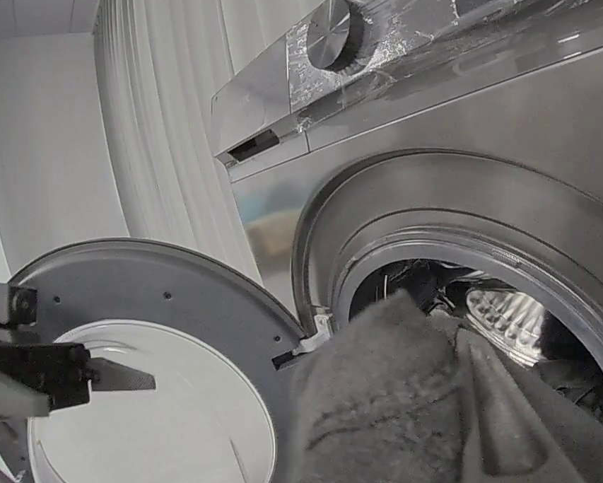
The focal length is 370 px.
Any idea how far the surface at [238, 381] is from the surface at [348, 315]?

15.5 centimetres

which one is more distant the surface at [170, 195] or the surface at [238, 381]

The surface at [170, 195]

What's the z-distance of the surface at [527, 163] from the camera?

18.1 centimetres

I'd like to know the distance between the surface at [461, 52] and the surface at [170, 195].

217.2 centimetres

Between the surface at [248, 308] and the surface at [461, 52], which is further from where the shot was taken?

The surface at [248, 308]

